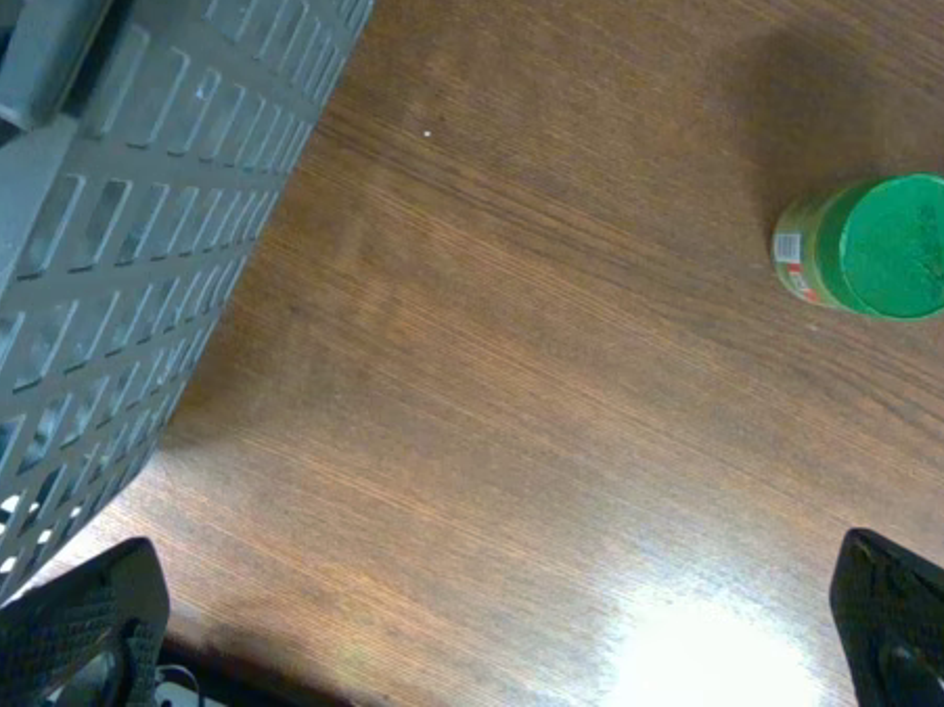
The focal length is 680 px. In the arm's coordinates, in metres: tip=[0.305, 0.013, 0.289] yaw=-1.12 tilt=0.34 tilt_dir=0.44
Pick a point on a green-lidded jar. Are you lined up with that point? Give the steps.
Green-lidded jar: pixel (882, 243)
Where the gripper would land: (503, 332)
Error right in the picture ≈ 0.171 m
Error up in the picture ≈ 0.052 m
Picture right, in the arm's axes = (cos(yaw), sin(yaw)) = (cos(-1.12), sin(-1.12)) = (0.436, -0.900)
Picture up, in the arm's axes = (-sin(yaw), cos(yaw)) = (0.900, 0.436)
Move = error right × picture right + error up × picture up = 0.171 × (0.436, -0.900) + 0.052 × (0.900, 0.436) = (0.121, -0.131) m
New position = tip + move = (0.305, 0.013) + (0.121, -0.131) = (0.426, -0.118) m
Length of the move = √(0.121² + (-0.131)²) = 0.178 m
Lined up (within 0.02 m)? 0.178 ≥ 0.02, so no
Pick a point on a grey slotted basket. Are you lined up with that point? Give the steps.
Grey slotted basket: pixel (99, 222)
Where the gripper would land: (503, 332)
Error right in the picture ≈ -0.109 m
Error up in the picture ≈ 0.053 m
Picture right, in the arm's axes = (cos(yaw), sin(yaw)) = (cos(-1.12), sin(-1.12)) = (0.436, -0.900)
Picture up, in the arm's axes = (-sin(yaw), cos(yaw)) = (0.900, 0.436)
Move = error right × picture right + error up × picture up = -0.109 × (0.436, -0.900) + 0.053 × (0.900, 0.436) = (0.000, 0.121) m
New position = tip + move = (0.305, 0.013) + (0.000, 0.121) = (0.305, 0.134) m
Length of the move = √(0.000² + 0.121²) = 0.121 m
Lined up (within 0.02 m)? 0.121 ≥ 0.02, so no
